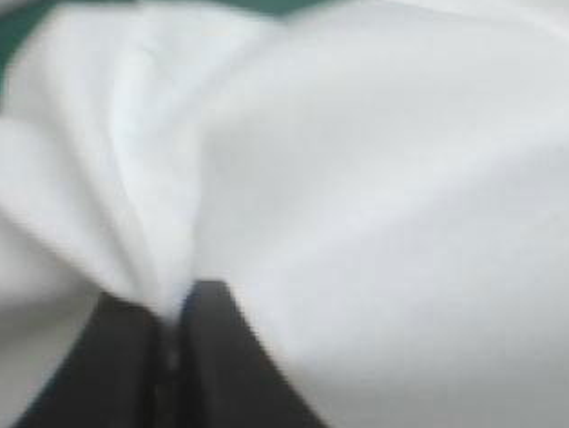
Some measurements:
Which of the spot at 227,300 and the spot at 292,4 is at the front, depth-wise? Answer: the spot at 227,300
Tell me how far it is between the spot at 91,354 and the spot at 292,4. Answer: around 16.0 centimetres
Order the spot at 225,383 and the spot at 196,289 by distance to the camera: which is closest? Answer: the spot at 225,383
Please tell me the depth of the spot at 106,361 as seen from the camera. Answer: around 9.3 centimetres
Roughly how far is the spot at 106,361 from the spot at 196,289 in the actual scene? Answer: around 2.2 centimetres
